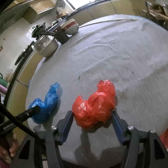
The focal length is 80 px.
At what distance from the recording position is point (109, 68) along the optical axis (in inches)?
7.03

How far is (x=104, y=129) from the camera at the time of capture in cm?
11.8

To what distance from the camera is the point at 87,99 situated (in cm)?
17.0

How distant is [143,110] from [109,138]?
75 mm

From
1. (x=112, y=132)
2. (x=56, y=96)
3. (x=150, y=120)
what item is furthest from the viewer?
(x=56, y=96)

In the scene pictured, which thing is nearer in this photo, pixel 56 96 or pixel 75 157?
pixel 75 157

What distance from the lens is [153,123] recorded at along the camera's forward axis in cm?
7.6

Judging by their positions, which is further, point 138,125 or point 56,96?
point 56,96

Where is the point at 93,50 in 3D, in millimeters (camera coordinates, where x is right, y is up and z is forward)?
(31, 111, 250)

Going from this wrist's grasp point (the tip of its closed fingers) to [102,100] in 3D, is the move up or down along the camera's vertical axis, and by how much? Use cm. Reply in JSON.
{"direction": "up", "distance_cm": 2.4}

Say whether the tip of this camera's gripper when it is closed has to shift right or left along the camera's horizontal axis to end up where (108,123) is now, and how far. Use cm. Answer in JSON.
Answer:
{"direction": "right", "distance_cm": 2.9}

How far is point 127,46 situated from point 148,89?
139 millimetres

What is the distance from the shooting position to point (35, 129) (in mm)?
231

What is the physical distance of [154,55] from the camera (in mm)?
122

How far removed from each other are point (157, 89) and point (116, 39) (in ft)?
0.67

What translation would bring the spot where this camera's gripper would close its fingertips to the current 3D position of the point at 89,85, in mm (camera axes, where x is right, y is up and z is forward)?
(-1, 45, 62)

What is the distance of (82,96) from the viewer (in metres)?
0.18

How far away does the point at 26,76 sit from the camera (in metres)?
0.60

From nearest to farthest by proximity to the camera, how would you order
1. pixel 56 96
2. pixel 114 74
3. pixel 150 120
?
pixel 150 120, pixel 114 74, pixel 56 96

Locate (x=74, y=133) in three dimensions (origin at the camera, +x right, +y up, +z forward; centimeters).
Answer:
(-2.2, -10.4, 14.4)

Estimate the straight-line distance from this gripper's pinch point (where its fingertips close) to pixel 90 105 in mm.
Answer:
21

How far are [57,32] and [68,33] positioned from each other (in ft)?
0.27

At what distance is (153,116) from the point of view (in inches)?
3.19

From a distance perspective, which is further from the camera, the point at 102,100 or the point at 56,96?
the point at 56,96

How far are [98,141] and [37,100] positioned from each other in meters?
0.19

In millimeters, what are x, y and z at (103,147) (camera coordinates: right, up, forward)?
(32, -108, 101)

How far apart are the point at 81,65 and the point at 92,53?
57 mm
